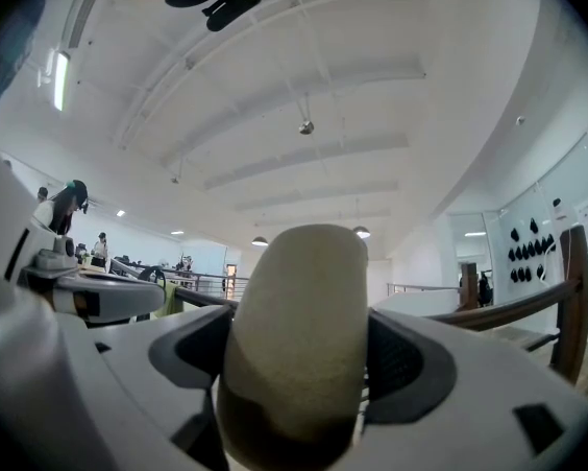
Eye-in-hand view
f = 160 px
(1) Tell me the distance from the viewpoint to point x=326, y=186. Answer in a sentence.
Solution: The distance from the camera to point x=326, y=186 is 4371 millimetres.
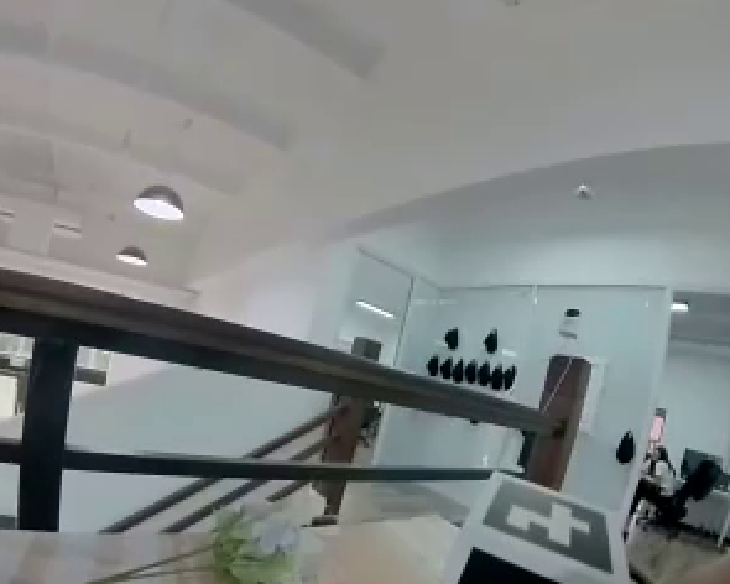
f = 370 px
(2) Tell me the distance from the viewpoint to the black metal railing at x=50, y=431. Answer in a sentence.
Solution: The distance from the camera to the black metal railing at x=50, y=431 is 380 millimetres.
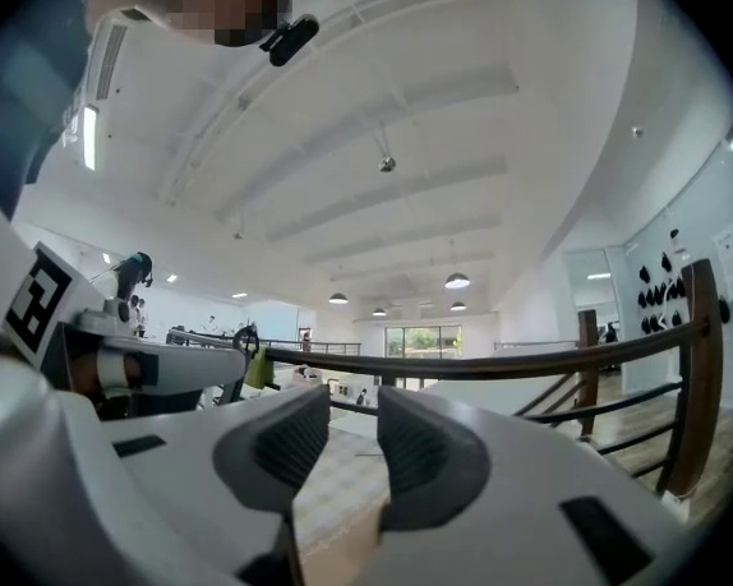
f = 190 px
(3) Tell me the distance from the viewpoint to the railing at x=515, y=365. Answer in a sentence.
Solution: The distance from the camera to the railing at x=515, y=365 is 558 millimetres.
